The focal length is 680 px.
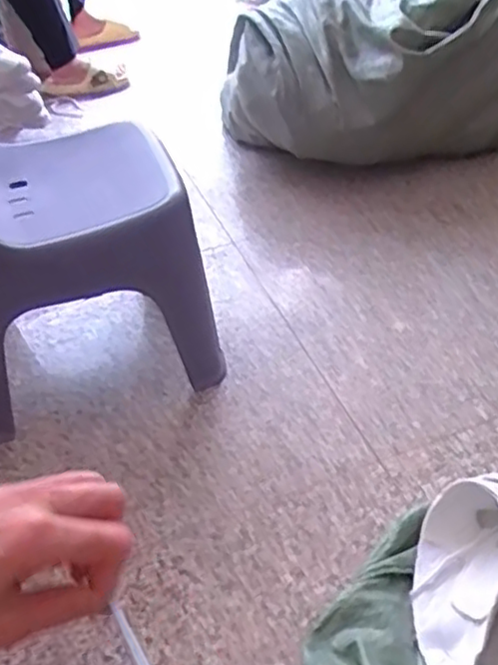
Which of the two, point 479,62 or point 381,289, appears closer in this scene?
point 381,289

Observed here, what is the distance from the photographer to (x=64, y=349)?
117.8 cm

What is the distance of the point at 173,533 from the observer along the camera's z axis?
0.921 meters

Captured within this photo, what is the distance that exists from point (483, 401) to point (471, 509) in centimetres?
24.6

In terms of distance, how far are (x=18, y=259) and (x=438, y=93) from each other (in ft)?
3.263

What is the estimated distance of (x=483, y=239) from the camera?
1390mm

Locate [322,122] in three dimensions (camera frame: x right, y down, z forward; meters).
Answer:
(0.154, -0.439, 1.409)

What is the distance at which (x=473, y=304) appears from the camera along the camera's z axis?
1.272 meters

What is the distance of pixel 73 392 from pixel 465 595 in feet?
2.132

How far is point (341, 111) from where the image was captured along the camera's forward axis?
142.2cm

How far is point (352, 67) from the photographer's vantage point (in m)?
1.442

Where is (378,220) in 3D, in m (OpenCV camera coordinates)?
(0.281, -0.243, 1.464)

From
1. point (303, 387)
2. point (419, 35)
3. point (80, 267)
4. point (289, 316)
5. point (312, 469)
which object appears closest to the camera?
point (80, 267)

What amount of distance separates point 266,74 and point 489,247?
61.8cm

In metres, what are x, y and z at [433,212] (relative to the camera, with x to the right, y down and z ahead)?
(0.402, -0.262, 1.470)

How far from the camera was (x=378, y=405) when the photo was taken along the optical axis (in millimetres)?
1083

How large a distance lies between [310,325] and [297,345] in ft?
0.201

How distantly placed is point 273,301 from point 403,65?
1.911ft

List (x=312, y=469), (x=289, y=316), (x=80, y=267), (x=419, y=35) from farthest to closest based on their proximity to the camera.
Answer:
(x=419, y=35), (x=289, y=316), (x=312, y=469), (x=80, y=267)

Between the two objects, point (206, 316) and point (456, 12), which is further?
point (456, 12)

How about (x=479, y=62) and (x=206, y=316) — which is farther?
(x=479, y=62)

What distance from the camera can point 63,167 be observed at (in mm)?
1031

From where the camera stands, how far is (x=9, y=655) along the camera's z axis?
2.649 ft
